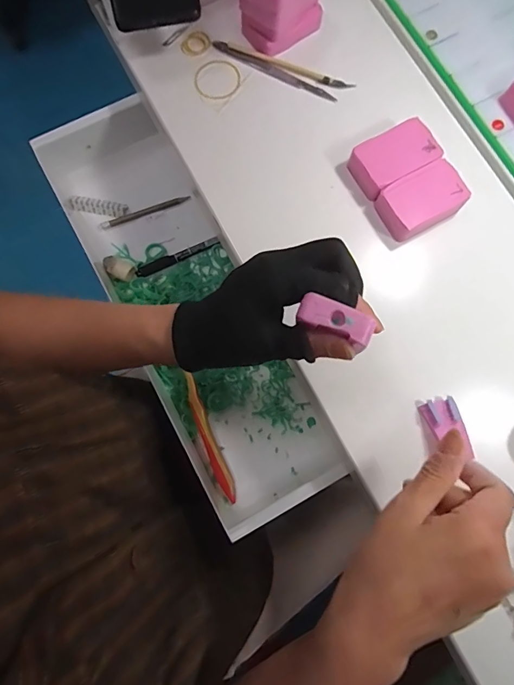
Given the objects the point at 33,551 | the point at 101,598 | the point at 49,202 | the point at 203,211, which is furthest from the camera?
the point at 49,202

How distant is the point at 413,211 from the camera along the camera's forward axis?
36.4 centimetres

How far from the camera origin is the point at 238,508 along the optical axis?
422 mm

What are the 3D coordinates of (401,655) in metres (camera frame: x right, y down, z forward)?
(0.080, 0.173, 0.234)

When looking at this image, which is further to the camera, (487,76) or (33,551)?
(487,76)

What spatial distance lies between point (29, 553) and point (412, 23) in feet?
1.800

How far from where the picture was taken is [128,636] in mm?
231

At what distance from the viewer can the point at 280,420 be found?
45.2cm

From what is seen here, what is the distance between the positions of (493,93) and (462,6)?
11.0cm

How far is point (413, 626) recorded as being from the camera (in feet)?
0.745

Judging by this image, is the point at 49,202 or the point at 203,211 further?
the point at 49,202

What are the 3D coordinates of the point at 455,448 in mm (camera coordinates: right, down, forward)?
(119, 63, 254)

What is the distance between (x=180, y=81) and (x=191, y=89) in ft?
0.043

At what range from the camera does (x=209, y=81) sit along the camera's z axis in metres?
0.416

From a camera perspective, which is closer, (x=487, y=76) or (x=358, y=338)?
(x=358, y=338)

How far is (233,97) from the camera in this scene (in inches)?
16.27

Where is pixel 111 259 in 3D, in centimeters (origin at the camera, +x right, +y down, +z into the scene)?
(-16.8, -9.6, 49.1)

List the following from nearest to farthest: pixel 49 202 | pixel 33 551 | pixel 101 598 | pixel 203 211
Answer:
1. pixel 33 551
2. pixel 101 598
3. pixel 203 211
4. pixel 49 202

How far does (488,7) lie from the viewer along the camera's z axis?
0.432 metres

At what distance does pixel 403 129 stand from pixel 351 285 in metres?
0.212

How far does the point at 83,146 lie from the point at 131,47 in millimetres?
114

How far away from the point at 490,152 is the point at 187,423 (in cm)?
40.0

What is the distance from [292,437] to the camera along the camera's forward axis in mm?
446
